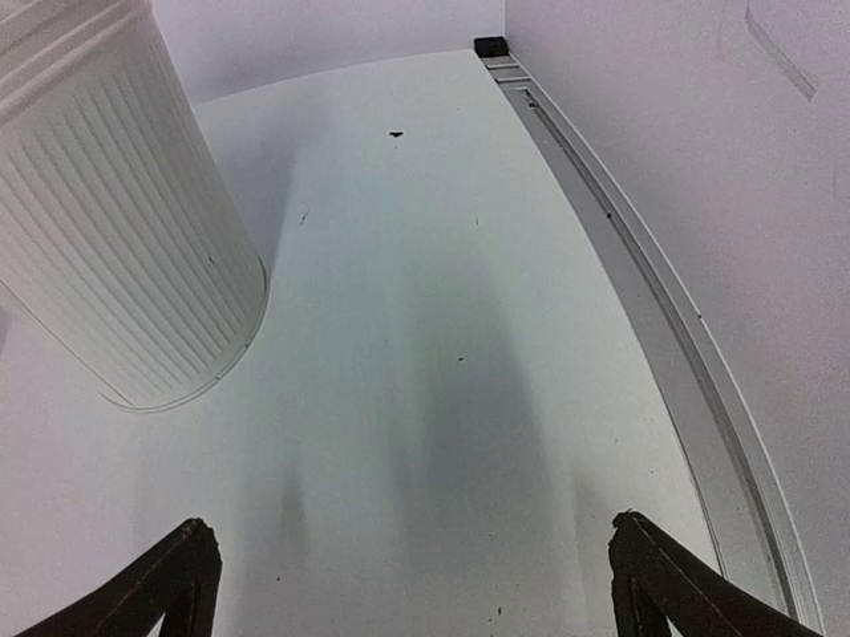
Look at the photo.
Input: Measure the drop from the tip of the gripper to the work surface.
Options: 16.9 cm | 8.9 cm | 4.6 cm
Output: 4.6 cm
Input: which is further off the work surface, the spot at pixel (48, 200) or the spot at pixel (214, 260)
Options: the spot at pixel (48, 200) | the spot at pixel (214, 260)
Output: the spot at pixel (48, 200)
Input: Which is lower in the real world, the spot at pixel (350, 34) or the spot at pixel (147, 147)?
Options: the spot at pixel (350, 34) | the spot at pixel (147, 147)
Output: the spot at pixel (350, 34)
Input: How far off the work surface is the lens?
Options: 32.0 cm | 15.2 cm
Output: 15.2 cm
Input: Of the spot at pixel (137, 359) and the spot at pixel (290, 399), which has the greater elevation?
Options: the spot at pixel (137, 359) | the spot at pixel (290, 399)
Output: the spot at pixel (137, 359)
